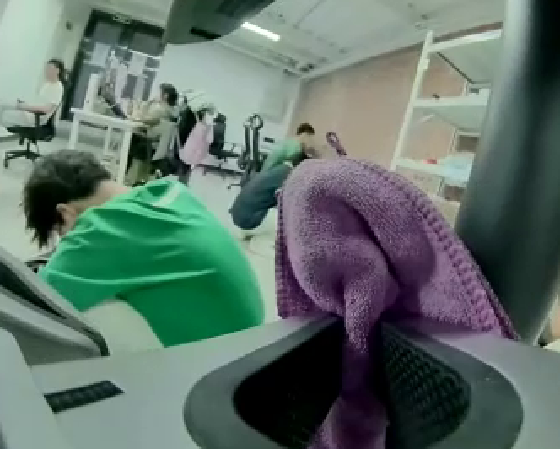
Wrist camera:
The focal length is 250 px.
The spot at 427,59 farther than the purple cloth at 380,243 by (meters)?
=> 1.17
the camera and the spot at 356,44 more than 5 m apart? Reply YES or NO.
=> NO
How far do you reckon the purple cloth at 380,243 is from the spot at 356,44 (meters)?
=> 4.18
Give me the range from the camera to the spot at 290,162. Answer in meters.
=> 2.16
